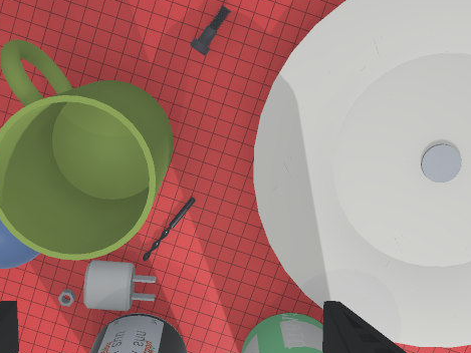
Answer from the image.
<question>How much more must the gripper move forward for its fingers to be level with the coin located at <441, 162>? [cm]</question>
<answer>That'd be 20.5 cm.</answer>
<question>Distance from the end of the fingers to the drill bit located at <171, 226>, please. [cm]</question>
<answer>The drill bit located at <171, 226> is 21.7 cm away.</answer>
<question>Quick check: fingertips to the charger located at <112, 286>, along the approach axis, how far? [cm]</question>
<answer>I'd say 19.5 cm.</answer>
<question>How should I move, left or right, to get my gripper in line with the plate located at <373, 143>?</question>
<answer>Right.</answer>
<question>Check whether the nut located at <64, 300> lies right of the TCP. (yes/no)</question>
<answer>No.</answer>
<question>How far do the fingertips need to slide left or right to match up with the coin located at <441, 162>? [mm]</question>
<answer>Approximately 157 mm to the right.</answer>
